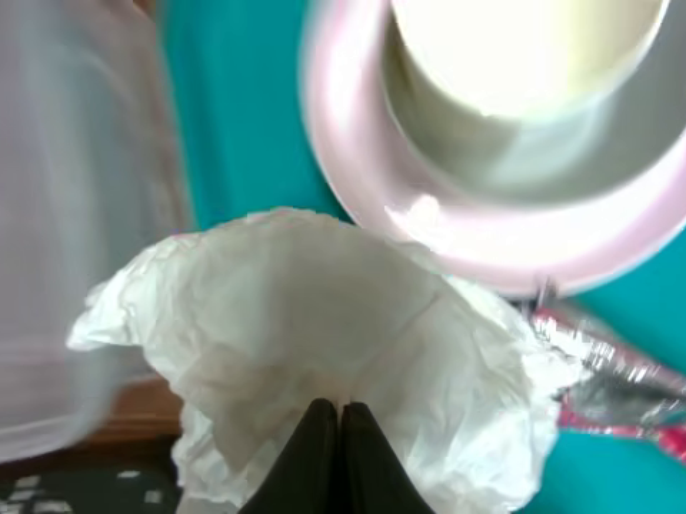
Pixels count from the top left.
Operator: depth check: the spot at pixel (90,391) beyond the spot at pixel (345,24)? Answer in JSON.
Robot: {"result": true}
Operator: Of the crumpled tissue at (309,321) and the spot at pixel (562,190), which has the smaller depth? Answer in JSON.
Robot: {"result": "crumpled tissue at (309,321)"}
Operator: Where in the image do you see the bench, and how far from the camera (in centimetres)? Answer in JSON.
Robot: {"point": null, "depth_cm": null}
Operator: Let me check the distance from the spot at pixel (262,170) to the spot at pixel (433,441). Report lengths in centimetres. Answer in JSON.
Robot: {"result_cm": 16.4}
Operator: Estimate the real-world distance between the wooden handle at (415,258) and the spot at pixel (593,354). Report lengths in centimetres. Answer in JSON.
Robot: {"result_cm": null}
